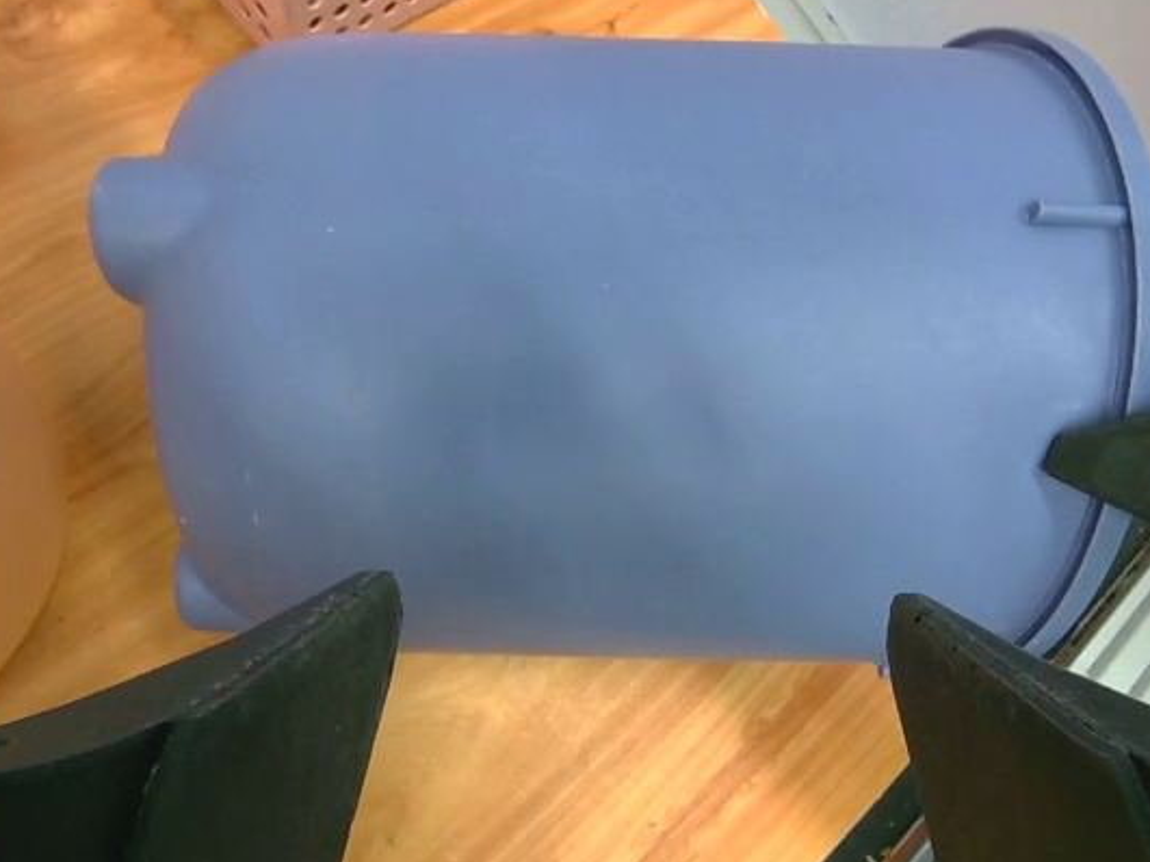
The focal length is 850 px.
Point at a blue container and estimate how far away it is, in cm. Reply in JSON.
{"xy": [631, 341], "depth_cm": 21.7}
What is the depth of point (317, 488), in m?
0.226
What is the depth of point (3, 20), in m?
0.382
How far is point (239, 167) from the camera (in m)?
0.220
